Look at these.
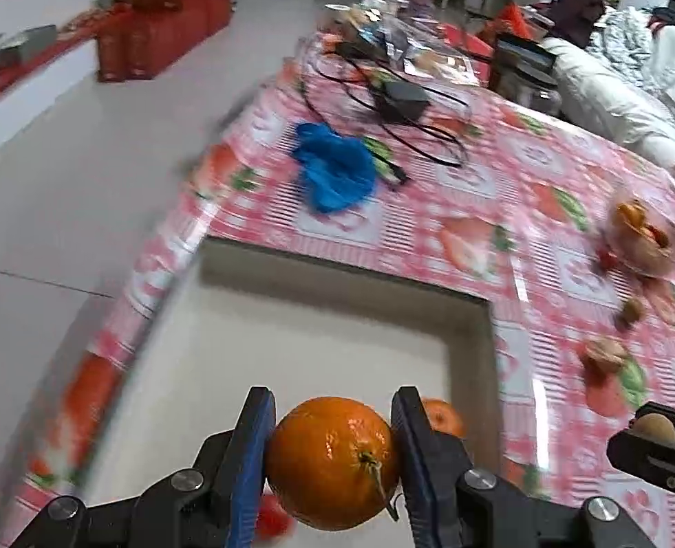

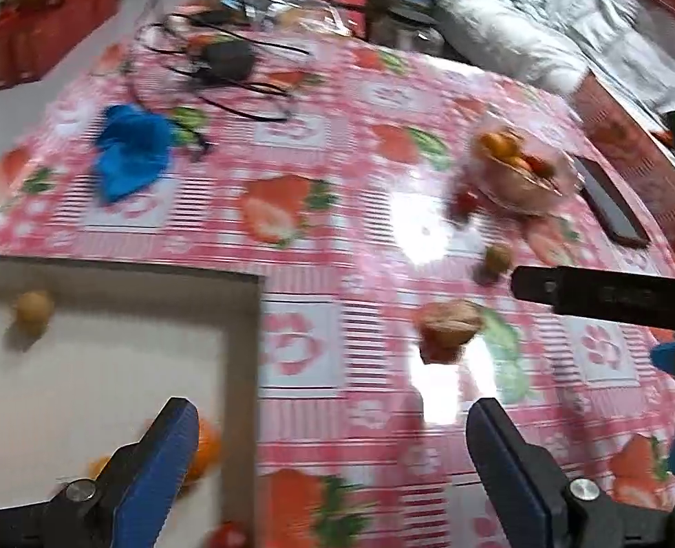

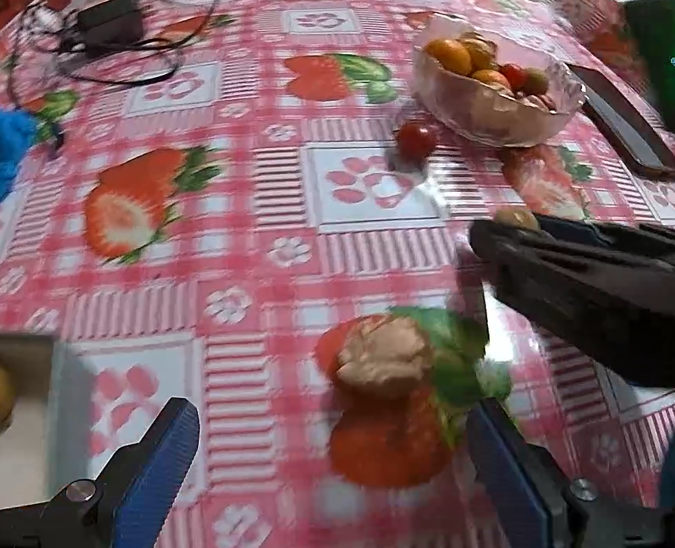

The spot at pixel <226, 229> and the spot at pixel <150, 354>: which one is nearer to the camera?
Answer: The spot at pixel <150, 354>.
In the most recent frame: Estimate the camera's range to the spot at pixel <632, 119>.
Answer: 30.3 cm.
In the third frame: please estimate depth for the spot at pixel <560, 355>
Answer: 17.4 cm.
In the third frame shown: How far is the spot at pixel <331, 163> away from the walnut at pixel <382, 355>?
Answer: 12.8 cm.
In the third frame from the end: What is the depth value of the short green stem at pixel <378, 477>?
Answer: 9.0 cm.
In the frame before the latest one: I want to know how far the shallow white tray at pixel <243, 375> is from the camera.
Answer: 22.5 cm.
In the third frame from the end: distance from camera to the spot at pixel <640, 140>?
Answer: 123.2 cm.
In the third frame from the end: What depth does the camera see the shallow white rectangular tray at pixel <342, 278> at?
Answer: 28.2 cm.
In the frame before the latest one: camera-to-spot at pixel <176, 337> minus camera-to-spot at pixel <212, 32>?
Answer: -32.7 cm.
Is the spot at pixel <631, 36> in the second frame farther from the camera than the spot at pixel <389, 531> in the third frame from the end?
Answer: Yes.
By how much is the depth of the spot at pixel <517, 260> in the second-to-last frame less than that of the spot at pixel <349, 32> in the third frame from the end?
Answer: 65.0 cm.
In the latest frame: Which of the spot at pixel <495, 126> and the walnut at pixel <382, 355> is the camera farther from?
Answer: The spot at pixel <495, 126>.
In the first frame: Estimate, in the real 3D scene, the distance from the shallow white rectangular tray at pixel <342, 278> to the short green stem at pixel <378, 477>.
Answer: 19.8 cm.
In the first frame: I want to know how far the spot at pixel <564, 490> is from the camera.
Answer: 21.8 cm.
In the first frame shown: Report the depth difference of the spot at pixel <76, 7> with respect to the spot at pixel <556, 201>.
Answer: 119.1 cm.
